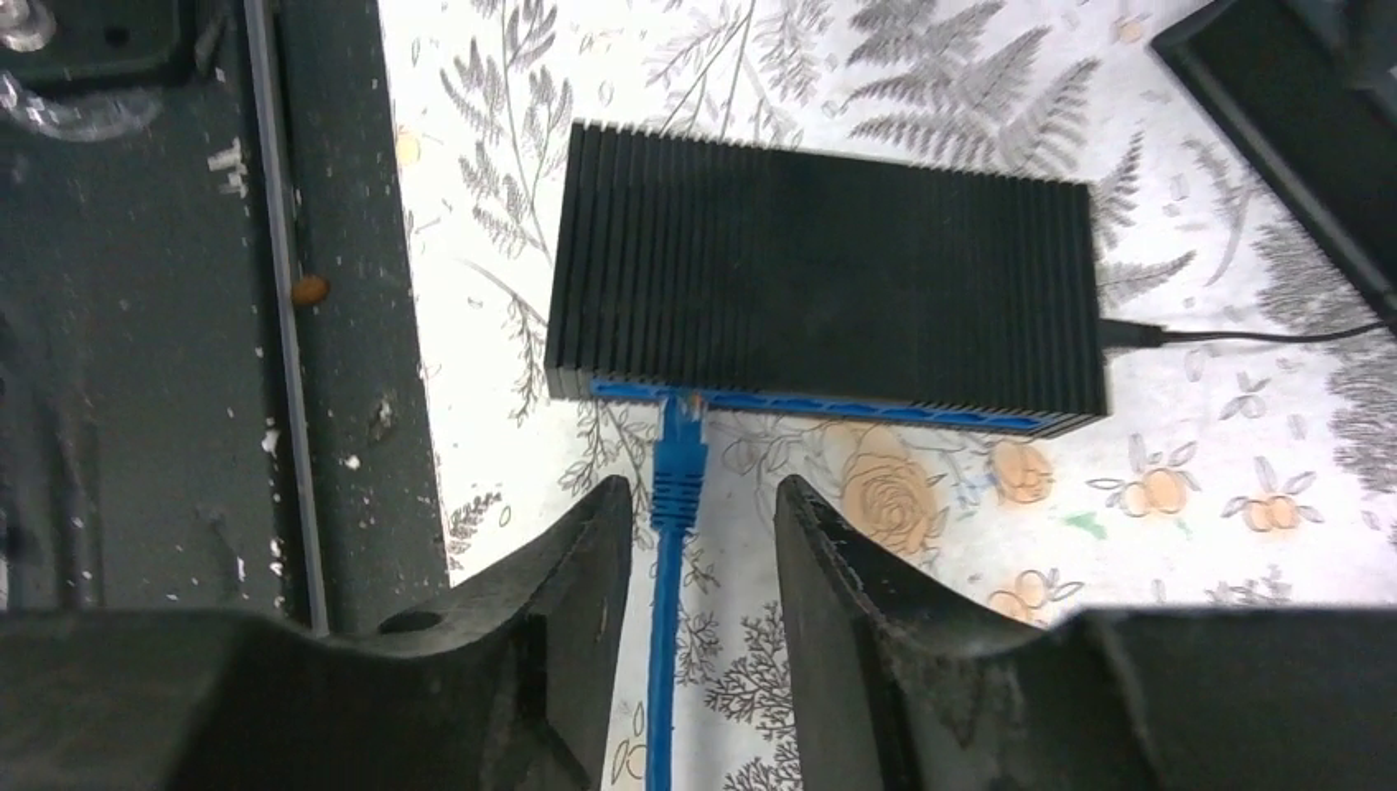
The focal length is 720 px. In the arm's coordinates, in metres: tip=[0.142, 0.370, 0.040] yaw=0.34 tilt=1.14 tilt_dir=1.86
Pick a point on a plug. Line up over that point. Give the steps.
Plug: pixel (677, 468)
Where the gripper would land: (693, 503)
Offset right in the image ~ -0.003 m
Offset up in the image ~ 0.009 m
Image right, in the arm's axes = (cos(yaw), sin(yaw)) = (cos(0.34), sin(0.34)) = (0.943, 0.333)
Image up, in the arm's axes = (-sin(yaw), cos(yaw)) = (-0.333, 0.943)
Move = offset right * image right + offset up * image up = -0.003 * (0.943, 0.333) + 0.009 * (-0.333, 0.943) = (-0.006, 0.007) m
Target = tip + move = (0.142, 0.370) + (-0.006, 0.007) = (0.136, 0.377) m
Length of the move = sqrt((-0.006)**2 + 0.007**2) = 0.009 m
Already lined up (within 0.02 m)? 0.009 < 0.02, so yes
